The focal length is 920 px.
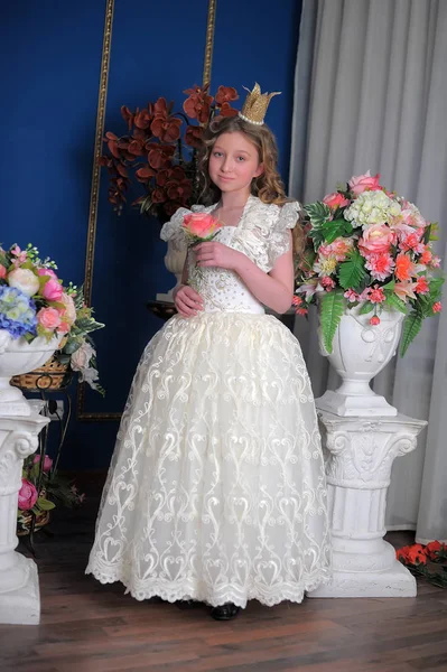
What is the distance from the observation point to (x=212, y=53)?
14.3 ft

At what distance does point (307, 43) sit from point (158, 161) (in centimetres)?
130

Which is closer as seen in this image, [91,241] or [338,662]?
[338,662]

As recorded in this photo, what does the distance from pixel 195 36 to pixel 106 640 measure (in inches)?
113

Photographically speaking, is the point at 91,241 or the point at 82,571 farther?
the point at 91,241

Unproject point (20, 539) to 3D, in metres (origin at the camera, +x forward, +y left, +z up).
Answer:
(3.39, 0.75, -0.75)

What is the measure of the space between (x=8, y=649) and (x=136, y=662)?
0.33m

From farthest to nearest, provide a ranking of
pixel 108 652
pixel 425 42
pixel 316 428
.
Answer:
1. pixel 425 42
2. pixel 316 428
3. pixel 108 652

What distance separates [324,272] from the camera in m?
3.03

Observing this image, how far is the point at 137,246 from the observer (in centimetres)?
429

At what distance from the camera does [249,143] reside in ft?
9.48

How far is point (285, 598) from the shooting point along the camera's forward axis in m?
2.63

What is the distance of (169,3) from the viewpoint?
4254mm

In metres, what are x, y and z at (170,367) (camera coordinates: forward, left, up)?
(2.75, 0.16, -0.10)

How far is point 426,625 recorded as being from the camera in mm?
2814

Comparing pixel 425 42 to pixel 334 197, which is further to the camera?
pixel 425 42

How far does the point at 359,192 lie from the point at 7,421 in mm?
1360

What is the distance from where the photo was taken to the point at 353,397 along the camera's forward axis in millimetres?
3150

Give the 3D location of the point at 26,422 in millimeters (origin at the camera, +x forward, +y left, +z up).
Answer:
(2611, 559, -246)

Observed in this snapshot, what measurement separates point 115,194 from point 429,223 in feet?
4.03

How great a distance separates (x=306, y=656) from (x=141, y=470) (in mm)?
699

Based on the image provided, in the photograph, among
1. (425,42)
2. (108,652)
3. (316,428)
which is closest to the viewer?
(108,652)

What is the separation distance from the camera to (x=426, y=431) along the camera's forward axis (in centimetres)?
366
